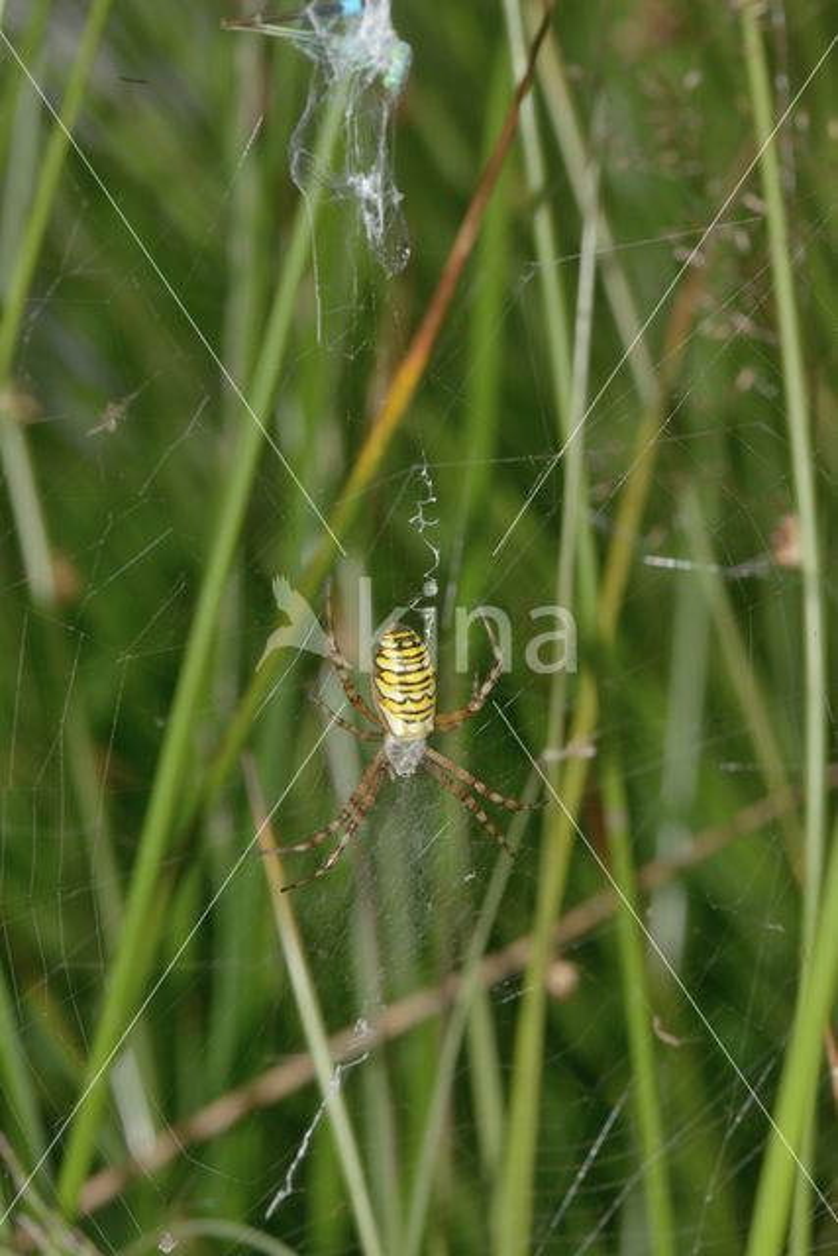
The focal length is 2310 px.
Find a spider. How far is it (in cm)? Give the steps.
Location: (403, 736)
Edges: (316, 880), (424, 644)
Span in pixels = √((424 - 316)² + (880 - 644)²) = 260 px
Actual span ≈ 3.1 cm
Depth = focal length · actual span / span in pixels = 2310 · 3.1 / 260 = 27.5 cm
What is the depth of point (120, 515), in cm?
29.8
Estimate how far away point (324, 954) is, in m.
0.271
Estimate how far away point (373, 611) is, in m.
0.278
